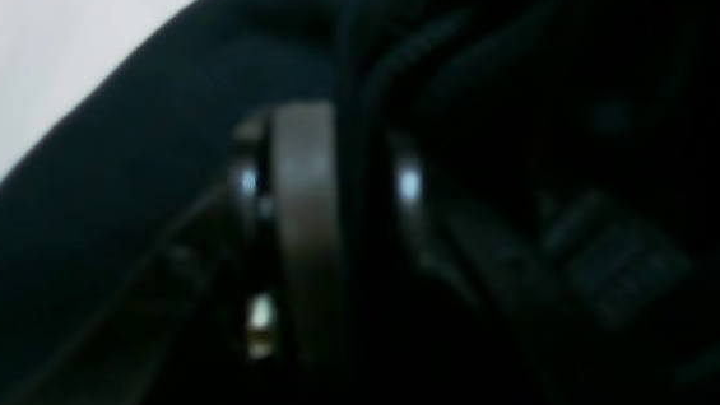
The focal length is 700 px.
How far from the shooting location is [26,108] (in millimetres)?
180

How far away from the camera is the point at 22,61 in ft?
0.599

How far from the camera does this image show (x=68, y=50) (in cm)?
18.2

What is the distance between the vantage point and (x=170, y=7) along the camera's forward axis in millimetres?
180
